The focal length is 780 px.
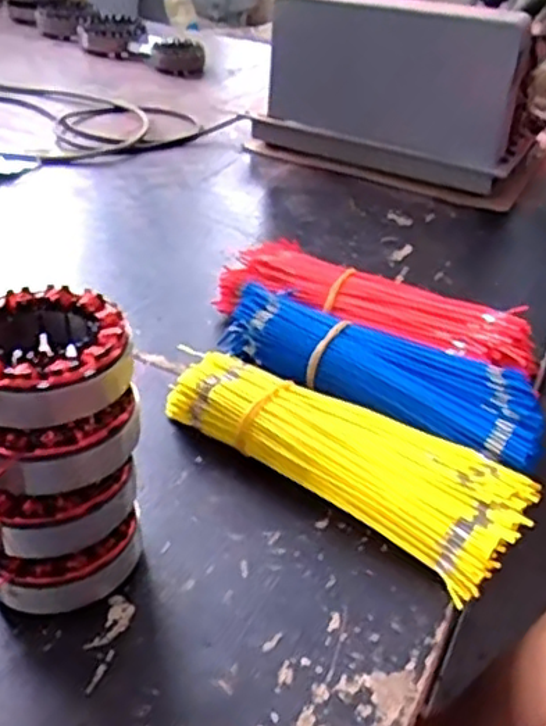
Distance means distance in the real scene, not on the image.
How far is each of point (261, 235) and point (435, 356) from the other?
0.990 ft

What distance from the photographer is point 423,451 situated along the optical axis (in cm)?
50.2

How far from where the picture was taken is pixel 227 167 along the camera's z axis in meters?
0.968

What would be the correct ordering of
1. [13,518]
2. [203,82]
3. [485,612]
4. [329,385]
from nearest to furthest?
[13,518]
[329,385]
[485,612]
[203,82]

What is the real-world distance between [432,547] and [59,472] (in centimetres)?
21.8

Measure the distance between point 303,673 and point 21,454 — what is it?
183mm

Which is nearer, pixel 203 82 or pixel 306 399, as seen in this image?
pixel 306 399

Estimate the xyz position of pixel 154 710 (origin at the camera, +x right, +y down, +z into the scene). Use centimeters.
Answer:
(-5.8, 17.1, 40.2)

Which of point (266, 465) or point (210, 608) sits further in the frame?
point (266, 465)

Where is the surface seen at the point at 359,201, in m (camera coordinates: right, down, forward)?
(0.097, -0.181, 0.868)

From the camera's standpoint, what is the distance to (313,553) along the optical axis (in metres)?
0.482

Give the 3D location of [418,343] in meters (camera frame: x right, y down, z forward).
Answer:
(0.110, -0.015, 0.590)

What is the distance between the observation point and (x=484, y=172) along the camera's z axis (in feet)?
2.860

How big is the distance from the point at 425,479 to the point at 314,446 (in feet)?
0.236

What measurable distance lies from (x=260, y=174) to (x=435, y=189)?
212 mm

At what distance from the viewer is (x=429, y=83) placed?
855mm

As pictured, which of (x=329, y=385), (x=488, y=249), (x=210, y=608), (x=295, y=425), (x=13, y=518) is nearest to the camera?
(x=13, y=518)

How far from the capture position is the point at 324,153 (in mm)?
948

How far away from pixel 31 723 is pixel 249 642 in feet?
0.374

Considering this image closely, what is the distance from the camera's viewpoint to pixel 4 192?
0.882 meters

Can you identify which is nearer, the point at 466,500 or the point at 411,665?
the point at 411,665

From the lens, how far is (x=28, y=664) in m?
0.425

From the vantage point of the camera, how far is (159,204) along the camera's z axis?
34.41 inches
